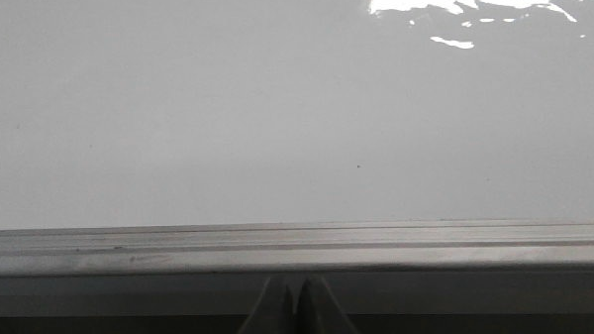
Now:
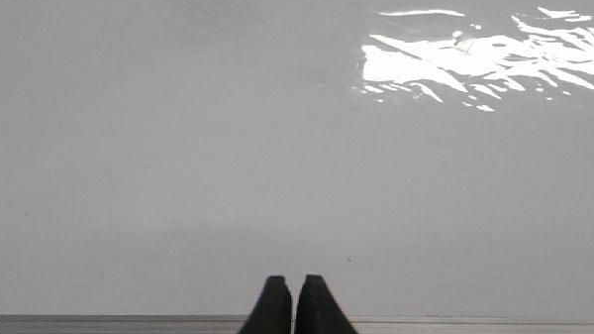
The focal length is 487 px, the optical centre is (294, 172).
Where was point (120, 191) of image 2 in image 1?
[113, 100]
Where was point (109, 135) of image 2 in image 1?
[97, 40]
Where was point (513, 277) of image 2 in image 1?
[532, 177]
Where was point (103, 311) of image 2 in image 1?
[105, 224]
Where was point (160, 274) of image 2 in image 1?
[162, 185]
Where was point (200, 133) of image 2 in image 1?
[195, 35]
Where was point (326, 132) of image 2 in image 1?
[332, 29]
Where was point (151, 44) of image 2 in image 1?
out of view
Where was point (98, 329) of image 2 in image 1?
[101, 241]
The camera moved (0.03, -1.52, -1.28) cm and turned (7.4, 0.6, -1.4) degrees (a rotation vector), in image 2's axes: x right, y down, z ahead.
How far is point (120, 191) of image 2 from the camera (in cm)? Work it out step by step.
Same point in image 1: (113, 100)
Lens distortion: small
Without the rotation = (113, 100) rotated by (-7.4, -0.6, 1.4) degrees = (110, 159)
Disparity in y = 159 − 191 = -32 px
Pixels from centre = 159 − 172 = -13 px
Depth = (focal length × move down − pixels from centre × move ahead) ÷ disparity = (487 × (-1.52) − (-13) × (-1.28)) ÷ (-32) = (-740.24 − 16.64) ÷ (-32) = -756.88 ÷ (-32) = 23.7 cm
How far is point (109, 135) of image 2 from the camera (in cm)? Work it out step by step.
Same point in image 1: (97, 40)
Lens distortion: small
Without the rotation = (97, 40) rotated by (-7.4, -0.6, 1.4) degrees = (99, 101)
Disparity in y = 101 − 135 = -34 px
Pixels from centre = 101 − 172 = -71 px
Depth = (focal length × move down − pixels from centre × move ahead) ÷ disparity = (487 × (-1.52) − (-71) × (-1.28)) ÷ (-34) = (-740.24 − 90.88) ÷ (-34) = -831.12 ÷ (-34) = 24.4 cm
